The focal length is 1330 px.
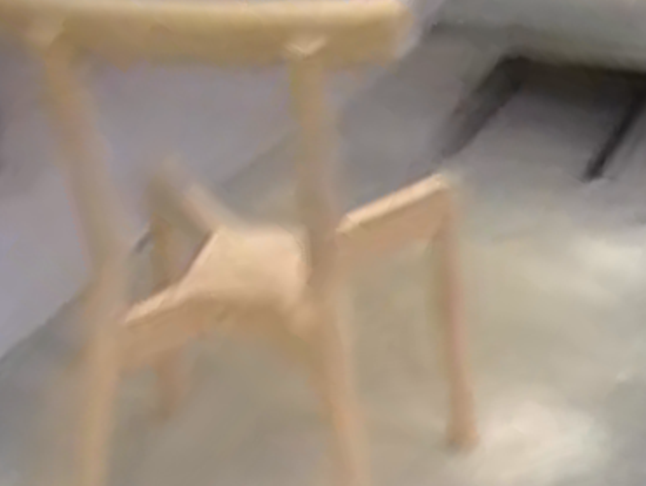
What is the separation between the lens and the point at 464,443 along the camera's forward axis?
1774mm

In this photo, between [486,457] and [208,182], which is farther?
[486,457]

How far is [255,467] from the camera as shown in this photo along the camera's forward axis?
166.3cm

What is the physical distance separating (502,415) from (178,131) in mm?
678

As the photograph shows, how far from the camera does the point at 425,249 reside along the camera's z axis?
155.2 centimetres

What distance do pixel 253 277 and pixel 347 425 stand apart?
0.223 meters

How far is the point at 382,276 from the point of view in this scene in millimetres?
1470

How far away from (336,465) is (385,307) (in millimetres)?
215

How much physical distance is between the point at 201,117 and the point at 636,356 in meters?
0.843

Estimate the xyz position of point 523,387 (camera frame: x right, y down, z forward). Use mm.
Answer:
(291, 211, 1924)

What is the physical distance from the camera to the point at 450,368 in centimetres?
170.0

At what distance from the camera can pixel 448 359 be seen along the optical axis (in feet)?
5.551

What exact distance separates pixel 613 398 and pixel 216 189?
692mm

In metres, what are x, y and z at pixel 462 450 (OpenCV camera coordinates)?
(0.186, 0.276, 1.764)

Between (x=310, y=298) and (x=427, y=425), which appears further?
(x=427, y=425)

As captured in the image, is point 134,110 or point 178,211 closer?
point 134,110

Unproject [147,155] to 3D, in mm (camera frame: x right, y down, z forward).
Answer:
(-182, -90, 1403)

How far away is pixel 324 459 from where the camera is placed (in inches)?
62.51

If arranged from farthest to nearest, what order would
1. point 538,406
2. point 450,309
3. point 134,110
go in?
1. point 538,406
2. point 450,309
3. point 134,110

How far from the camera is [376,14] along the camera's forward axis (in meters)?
1.142

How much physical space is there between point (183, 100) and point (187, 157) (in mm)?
80

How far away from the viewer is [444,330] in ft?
5.425

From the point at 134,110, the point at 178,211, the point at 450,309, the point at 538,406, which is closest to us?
the point at 134,110
